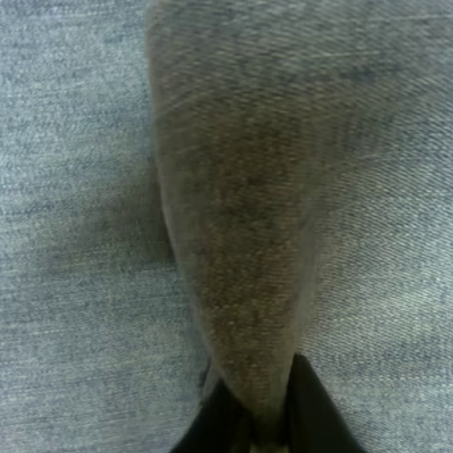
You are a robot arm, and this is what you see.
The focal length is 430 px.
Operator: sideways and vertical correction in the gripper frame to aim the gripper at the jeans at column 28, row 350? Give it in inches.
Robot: Move the gripper 2.9 in left and 0.8 in down.
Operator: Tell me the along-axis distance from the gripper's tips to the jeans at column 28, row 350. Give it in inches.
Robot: 1.2 in more.
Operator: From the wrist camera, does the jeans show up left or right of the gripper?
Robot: Left, that's it.
